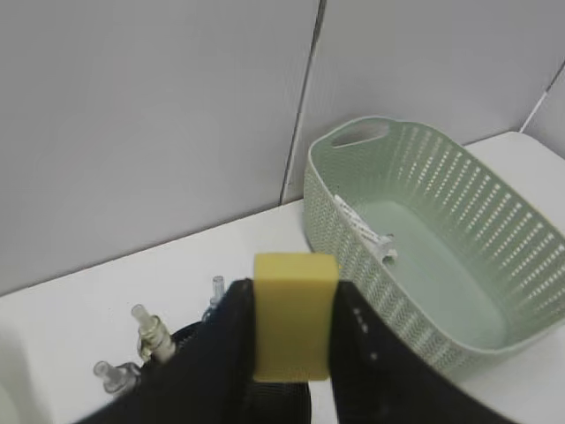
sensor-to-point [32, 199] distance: 0.283 metres
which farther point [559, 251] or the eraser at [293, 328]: point [559, 251]
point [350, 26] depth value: 0.334 metres
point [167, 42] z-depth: 0.265 metres
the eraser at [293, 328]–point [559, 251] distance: 0.299 metres
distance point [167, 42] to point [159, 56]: 0.010 metres
